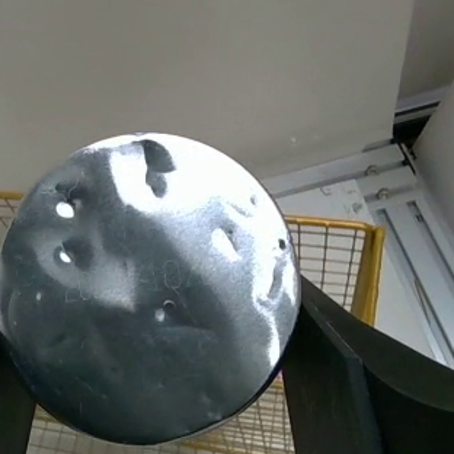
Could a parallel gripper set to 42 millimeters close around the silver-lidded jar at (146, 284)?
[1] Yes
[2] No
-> 2
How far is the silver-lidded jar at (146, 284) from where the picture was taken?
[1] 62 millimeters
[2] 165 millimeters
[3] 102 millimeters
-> 3
